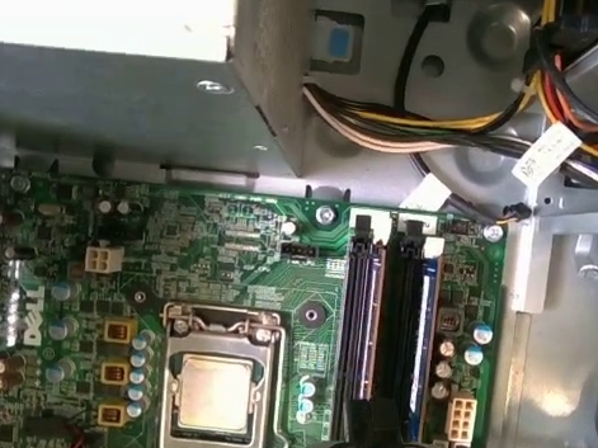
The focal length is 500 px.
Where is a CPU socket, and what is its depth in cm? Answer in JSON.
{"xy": [225, 350], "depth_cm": 21.4}
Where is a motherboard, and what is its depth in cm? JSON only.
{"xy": [139, 335], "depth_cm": 21.4}
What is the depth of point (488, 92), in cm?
22.2
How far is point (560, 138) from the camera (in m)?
0.185
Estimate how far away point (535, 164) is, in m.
0.190
